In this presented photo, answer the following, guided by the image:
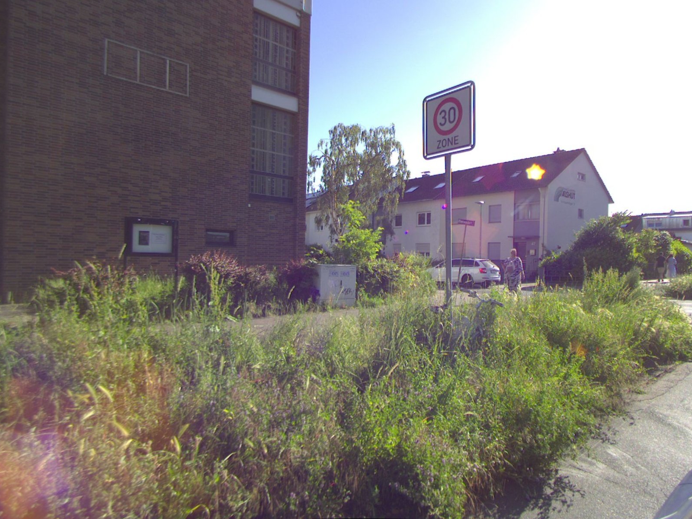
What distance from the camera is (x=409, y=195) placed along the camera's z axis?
39.9 meters

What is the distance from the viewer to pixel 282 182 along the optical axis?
14859 millimetres

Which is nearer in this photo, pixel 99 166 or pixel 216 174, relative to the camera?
pixel 99 166

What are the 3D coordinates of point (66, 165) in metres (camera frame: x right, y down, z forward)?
(-6.88, -2.22, 10.84)

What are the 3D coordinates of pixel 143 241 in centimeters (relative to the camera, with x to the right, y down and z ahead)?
(-397, -34, 860)

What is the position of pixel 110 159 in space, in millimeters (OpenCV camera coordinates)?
(-6110, -2500, 11408)

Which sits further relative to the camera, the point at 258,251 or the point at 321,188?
the point at 321,188

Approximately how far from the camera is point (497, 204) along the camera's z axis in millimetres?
31937

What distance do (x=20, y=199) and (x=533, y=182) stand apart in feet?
92.2

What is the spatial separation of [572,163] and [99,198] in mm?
30005

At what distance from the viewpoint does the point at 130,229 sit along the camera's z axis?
8402 millimetres

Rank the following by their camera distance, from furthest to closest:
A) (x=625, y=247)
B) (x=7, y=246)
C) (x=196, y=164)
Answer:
1. (x=625, y=247)
2. (x=196, y=164)
3. (x=7, y=246)

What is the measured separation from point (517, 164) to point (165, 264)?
30002 millimetres

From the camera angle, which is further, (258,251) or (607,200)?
(607,200)

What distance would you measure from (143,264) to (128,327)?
15.3 feet

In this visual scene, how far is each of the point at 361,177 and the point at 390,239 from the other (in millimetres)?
10206

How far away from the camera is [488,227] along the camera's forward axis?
3242 cm

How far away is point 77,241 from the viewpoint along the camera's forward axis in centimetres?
1100

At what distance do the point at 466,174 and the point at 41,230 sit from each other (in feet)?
110

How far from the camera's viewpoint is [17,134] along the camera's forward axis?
1022cm

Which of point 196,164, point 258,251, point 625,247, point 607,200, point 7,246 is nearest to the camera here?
point 7,246

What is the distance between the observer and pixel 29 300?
10.3m

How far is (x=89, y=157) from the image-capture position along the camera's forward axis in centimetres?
1110
